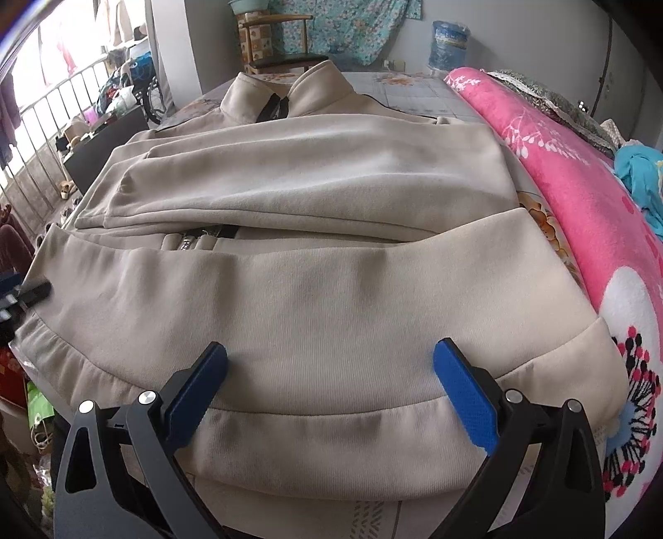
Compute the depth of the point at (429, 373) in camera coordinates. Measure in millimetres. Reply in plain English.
Estimated at 102 mm.
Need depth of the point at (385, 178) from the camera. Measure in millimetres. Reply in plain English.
Roughly 151 mm.
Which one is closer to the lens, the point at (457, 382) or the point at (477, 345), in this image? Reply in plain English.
The point at (457, 382) is closest.
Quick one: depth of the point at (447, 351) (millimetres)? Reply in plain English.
93 mm from the camera.
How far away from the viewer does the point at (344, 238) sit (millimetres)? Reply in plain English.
The point at (344, 238) sits about 148 mm away.
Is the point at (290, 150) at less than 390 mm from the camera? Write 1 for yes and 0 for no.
1
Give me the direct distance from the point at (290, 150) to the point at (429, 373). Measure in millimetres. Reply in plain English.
roughly 194 mm
